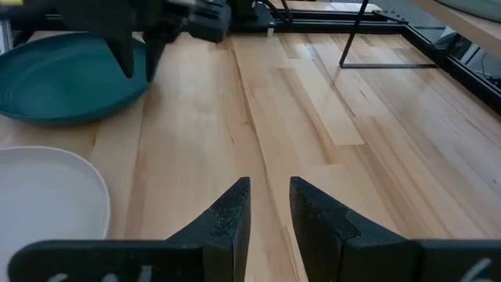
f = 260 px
Measured from the fingertips, the blue plate seen at (66,86) is 35.3cm away.
